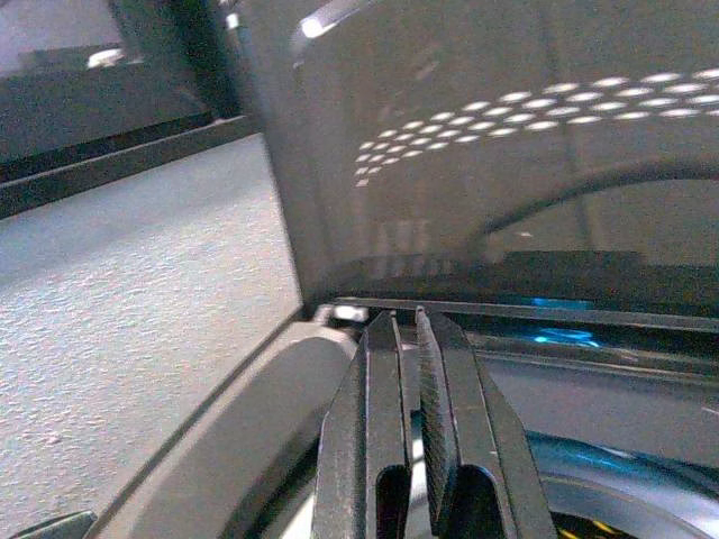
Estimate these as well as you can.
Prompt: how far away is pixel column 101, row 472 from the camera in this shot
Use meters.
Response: Roughly 0.467 meters from the viewpoint.

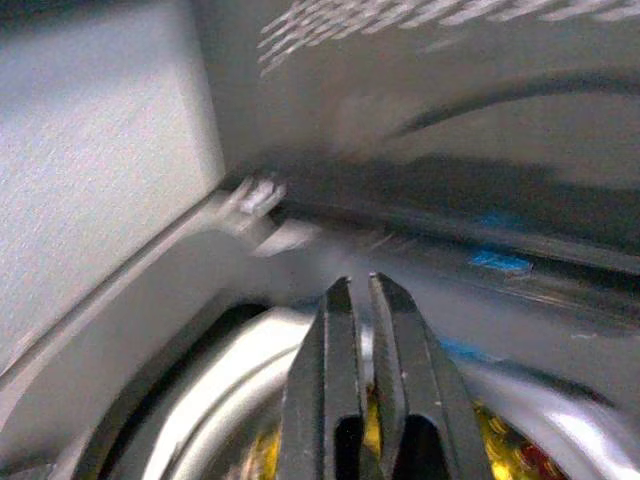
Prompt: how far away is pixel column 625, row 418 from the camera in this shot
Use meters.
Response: Roughly 0.264 meters from the viewpoint.

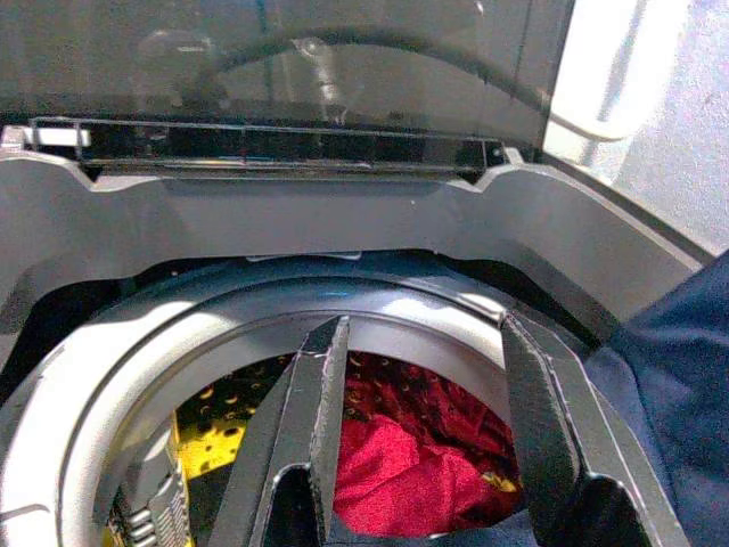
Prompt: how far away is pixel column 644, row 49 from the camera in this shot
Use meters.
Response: Roughly 0.597 meters from the viewpoint.

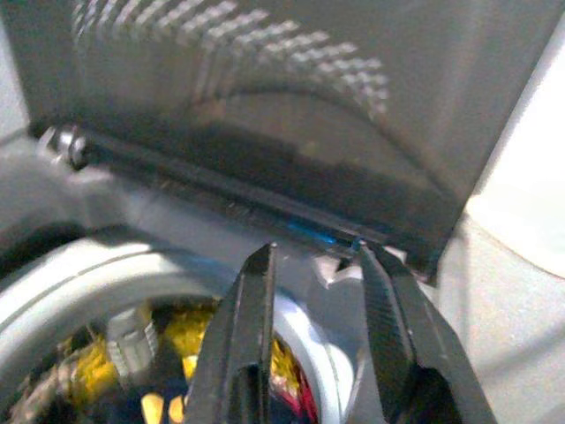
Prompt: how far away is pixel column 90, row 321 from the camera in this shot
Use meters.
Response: Roughly 0.447 meters from the viewpoint.

